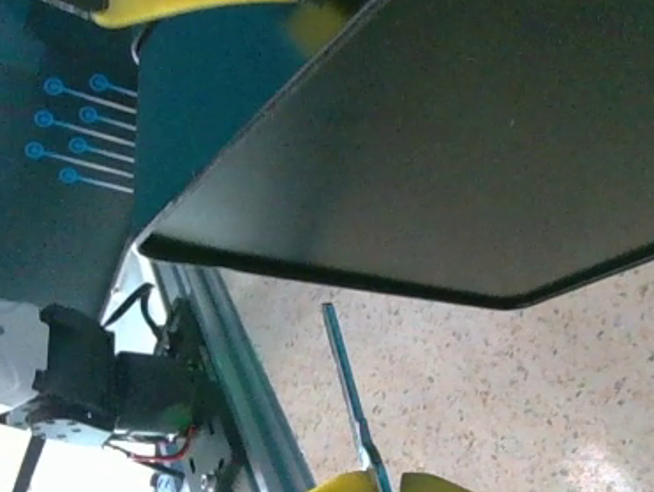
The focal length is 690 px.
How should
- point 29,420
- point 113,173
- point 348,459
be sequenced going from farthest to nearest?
1. point 113,173
2. point 29,420
3. point 348,459

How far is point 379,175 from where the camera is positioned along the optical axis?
174 millimetres

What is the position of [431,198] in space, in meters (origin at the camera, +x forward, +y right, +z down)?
(0.189, 0.029, -0.013)

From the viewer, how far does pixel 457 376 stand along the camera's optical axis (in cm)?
32.6

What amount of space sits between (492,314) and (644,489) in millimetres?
103

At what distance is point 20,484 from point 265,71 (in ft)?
3.385

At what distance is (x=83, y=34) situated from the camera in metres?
0.707

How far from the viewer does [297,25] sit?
0.449ft

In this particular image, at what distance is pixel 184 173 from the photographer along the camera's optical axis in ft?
0.570

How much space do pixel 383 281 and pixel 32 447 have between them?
2.964 feet

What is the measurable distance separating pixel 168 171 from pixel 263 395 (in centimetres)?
32.4

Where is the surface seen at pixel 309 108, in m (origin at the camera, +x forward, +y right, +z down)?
(0.144, -0.003, -0.028)

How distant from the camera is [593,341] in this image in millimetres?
266

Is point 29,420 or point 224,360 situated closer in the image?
point 29,420

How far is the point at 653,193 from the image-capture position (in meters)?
0.198

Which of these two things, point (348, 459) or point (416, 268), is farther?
point (348, 459)

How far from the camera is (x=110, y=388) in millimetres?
511

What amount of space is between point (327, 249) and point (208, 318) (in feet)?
1.261

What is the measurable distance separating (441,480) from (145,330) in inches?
26.15

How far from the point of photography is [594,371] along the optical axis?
262 mm

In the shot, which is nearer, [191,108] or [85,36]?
[191,108]

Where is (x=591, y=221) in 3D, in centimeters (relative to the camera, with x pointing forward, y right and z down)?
(21.6, 8.5, -0.8)

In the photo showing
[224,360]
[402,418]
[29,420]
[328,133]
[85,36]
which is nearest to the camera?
[328,133]
